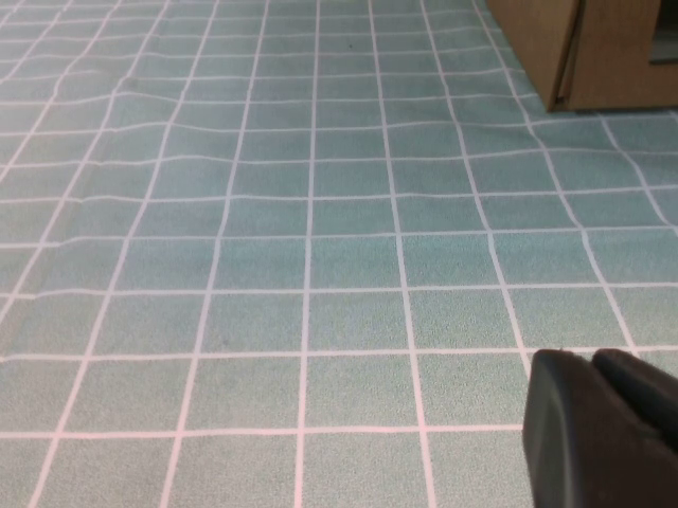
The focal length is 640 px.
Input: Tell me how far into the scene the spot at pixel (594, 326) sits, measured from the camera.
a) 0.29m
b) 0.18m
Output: a)
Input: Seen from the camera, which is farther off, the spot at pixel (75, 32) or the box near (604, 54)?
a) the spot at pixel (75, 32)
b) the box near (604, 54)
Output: a)
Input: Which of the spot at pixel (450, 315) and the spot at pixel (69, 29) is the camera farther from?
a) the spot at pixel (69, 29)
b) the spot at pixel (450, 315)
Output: a)
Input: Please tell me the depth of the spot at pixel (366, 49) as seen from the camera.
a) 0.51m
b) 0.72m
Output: a)
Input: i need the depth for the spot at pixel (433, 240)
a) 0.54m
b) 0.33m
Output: b)
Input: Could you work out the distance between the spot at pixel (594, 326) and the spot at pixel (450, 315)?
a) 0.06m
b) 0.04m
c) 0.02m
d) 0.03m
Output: a)
